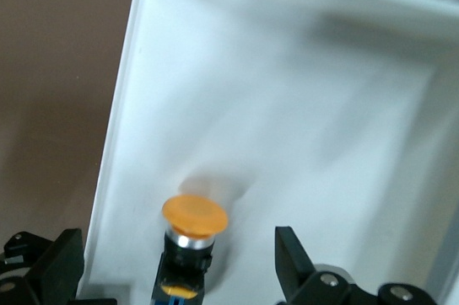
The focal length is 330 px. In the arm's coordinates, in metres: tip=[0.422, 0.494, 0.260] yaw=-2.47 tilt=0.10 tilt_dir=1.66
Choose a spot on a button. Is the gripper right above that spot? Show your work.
Button: at (191, 231)
Where the gripper would land: (190, 174)
Error right in the picture ~ 0.002 m
Error up in the picture ~ -0.032 m
Picture right, in the arm's axes = (cos(yaw), sin(yaw)) = (cos(-2.47), sin(-2.47)) = (-0.783, -0.622)
Picture up, in the arm's axes = (-sin(yaw), cos(yaw)) = (0.622, -0.783)
Move = error right * picture right + error up * picture up = 0.002 * (-0.783, -0.622) + (-0.032) * (0.622, -0.783) = (-0.021, 0.024) m
Target = tip + move = (0.422, 0.494) + (-0.021, 0.024) = (0.401, 0.518) m
Length of the move = sqrt((-0.021)**2 + 0.024**2) = 0.032 m
Lined up (within 0.02 m)? 0.032 >= 0.02, so no
